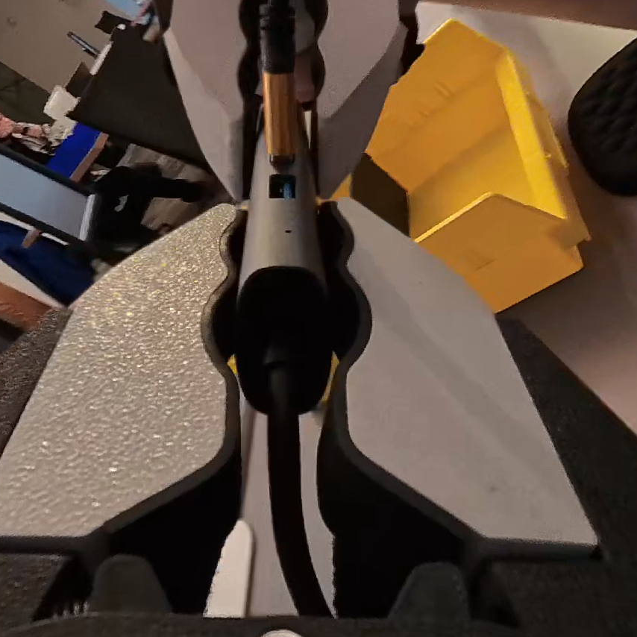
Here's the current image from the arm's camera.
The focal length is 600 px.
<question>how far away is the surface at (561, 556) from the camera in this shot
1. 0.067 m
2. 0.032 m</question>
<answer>1. 0.067 m</answer>
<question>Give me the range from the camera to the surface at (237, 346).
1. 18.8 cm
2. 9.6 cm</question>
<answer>2. 9.6 cm</answer>
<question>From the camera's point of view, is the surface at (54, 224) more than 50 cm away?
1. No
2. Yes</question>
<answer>2. Yes</answer>
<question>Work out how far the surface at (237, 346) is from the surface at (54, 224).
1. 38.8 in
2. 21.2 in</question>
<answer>1. 38.8 in</answer>
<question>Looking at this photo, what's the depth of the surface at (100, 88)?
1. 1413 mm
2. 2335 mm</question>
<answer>1. 1413 mm</answer>
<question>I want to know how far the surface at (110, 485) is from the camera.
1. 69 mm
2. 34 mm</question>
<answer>1. 69 mm</answer>
